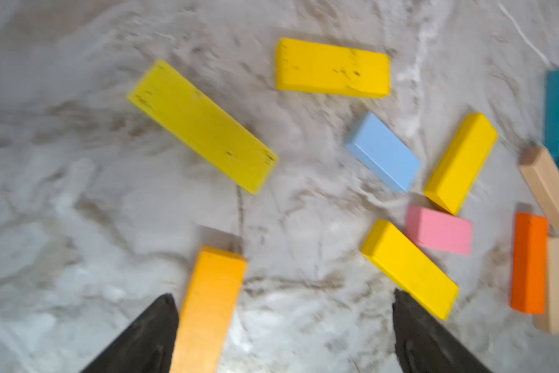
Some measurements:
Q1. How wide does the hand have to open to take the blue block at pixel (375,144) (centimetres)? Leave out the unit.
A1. 3.3

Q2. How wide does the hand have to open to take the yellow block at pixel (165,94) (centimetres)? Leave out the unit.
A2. 2.9

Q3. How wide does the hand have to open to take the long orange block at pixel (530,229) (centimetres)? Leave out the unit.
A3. 3.3

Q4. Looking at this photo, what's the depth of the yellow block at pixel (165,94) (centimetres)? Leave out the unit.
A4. 15.4

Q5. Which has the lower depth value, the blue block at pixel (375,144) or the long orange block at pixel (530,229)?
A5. blue block

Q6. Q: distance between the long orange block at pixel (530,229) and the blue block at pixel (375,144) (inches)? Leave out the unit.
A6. 7.8

